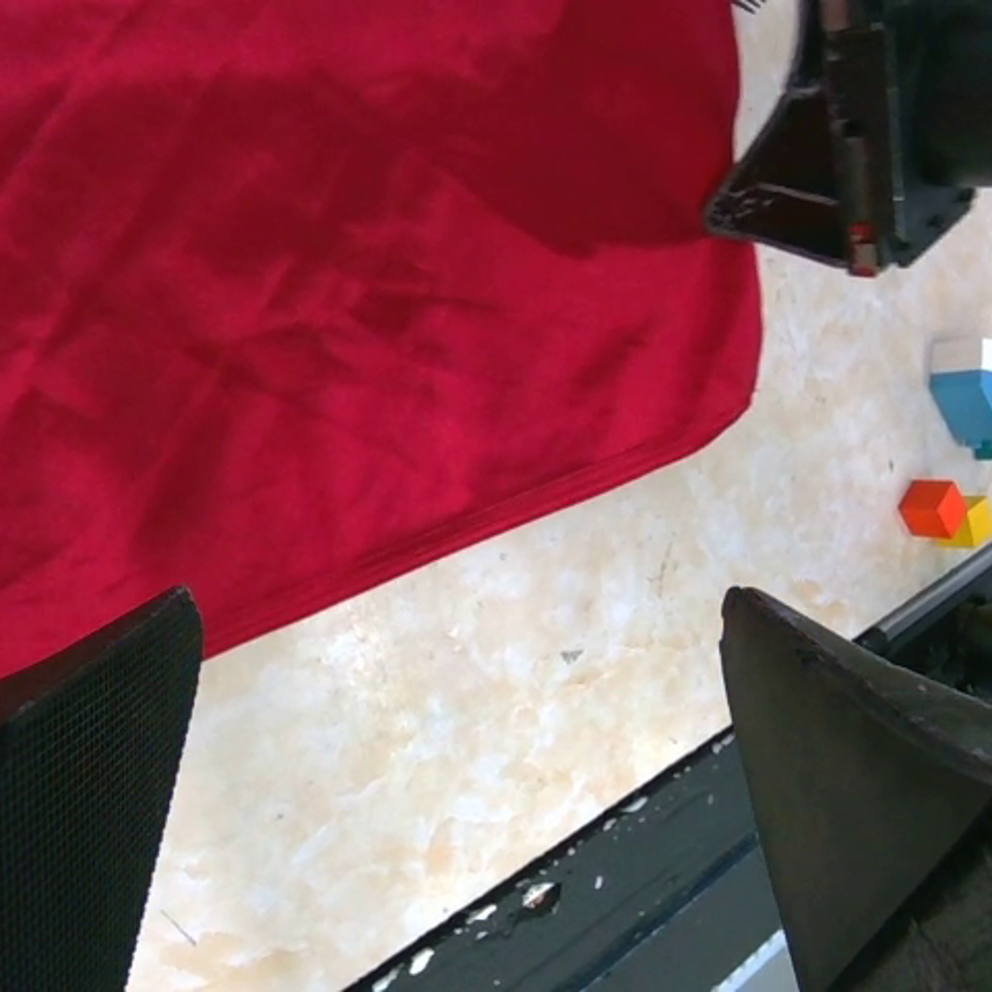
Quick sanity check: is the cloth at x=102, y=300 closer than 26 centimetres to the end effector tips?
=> Yep.
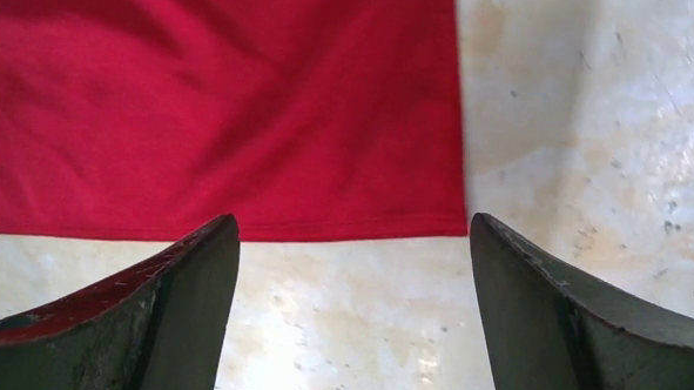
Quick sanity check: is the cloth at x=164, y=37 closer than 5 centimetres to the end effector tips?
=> Nope.
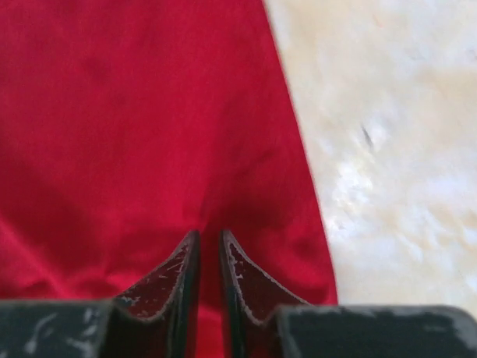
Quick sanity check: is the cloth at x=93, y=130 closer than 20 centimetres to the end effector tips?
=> Yep.
